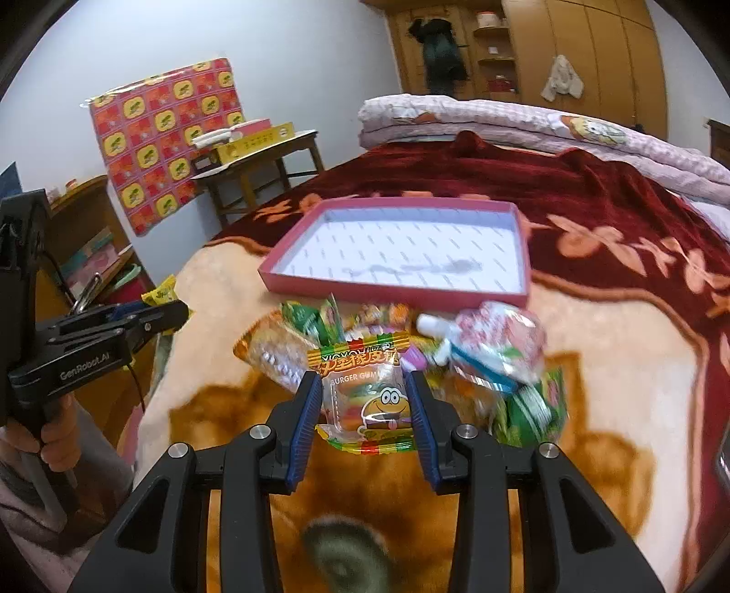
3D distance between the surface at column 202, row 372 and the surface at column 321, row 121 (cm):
222.6
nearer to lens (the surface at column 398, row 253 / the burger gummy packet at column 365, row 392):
burger gummy packet at column 365, row 392
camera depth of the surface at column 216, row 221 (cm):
136.3
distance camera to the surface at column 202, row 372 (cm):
25.0
